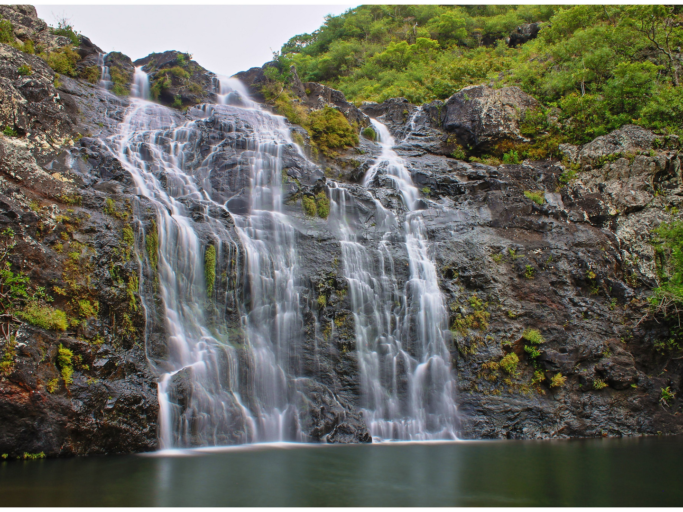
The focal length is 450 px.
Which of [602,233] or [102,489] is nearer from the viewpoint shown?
[102,489]

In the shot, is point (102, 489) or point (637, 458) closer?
point (102, 489)

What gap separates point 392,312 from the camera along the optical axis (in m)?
12.6

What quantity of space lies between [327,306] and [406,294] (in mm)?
2399

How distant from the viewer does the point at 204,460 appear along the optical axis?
8.01 metres

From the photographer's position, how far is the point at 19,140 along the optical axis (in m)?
13.8

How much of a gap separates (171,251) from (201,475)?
19.9 ft

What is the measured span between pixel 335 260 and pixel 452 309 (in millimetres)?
3691

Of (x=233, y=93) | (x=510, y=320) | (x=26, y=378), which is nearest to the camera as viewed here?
(x=26, y=378)

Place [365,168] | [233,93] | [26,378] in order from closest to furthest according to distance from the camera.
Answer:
1. [26,378]
2. [365,168]
3. [233,93]

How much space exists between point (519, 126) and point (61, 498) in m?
21.3

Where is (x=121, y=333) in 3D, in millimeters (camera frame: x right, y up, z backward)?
(-4595, -1610, -9387)

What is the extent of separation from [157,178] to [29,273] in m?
6.70

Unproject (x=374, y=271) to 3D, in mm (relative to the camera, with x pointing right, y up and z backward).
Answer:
(1002, -473, -13377)

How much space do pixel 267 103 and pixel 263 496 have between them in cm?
2127

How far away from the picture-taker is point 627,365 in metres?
12.3

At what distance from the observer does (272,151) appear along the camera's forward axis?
17000mm

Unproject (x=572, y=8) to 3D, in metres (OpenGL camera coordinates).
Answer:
(14.07, 15.12, -27.21)

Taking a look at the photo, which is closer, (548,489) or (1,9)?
(548,489)

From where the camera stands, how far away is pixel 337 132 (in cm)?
2047

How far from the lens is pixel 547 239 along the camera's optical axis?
1464 cm

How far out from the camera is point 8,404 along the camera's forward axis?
24.5 feet

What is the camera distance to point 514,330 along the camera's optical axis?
12620 millimetres
